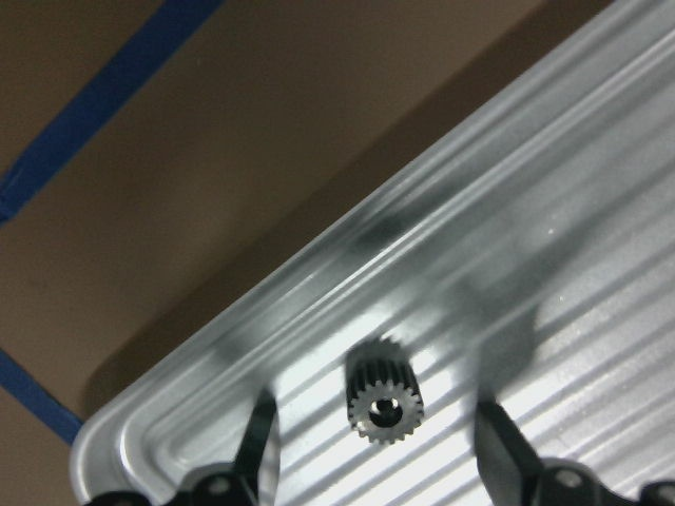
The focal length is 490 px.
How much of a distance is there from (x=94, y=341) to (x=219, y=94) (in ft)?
0.275

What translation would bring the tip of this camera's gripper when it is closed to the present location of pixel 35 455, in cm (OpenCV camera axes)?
(-11.2, 1.0, 0.1)

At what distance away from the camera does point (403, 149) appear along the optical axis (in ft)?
0.439

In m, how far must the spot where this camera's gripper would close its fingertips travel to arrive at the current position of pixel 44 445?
0.109

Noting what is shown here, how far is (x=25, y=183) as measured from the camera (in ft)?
0.456

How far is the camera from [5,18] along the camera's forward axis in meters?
0.128

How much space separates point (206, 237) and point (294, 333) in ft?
0.125

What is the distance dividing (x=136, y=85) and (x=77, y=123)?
2.0 cm

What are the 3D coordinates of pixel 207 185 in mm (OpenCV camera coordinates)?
(-37, -19, 138)

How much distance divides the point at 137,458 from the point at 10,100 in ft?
0.371

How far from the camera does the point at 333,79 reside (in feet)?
0.425

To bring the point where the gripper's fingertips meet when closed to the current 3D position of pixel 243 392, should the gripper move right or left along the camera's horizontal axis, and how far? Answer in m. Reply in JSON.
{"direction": "left", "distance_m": 0.041}

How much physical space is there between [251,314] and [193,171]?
4.4 cm

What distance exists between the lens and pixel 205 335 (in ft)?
0.477

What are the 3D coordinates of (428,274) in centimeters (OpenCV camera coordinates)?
(2.5, 0.6, 14.0)

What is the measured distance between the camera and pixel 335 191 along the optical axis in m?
0.137

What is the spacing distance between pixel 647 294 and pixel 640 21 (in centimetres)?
7.3

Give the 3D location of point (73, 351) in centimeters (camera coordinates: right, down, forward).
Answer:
(-8.2, 3.0, 15.1)

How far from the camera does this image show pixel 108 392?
155 millimetres

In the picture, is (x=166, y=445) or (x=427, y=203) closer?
(x=427, y=203)

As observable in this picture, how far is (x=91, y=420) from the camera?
146mm

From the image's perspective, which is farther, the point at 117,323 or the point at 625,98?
the point at 117,323

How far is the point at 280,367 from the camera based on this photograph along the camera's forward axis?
149 mm
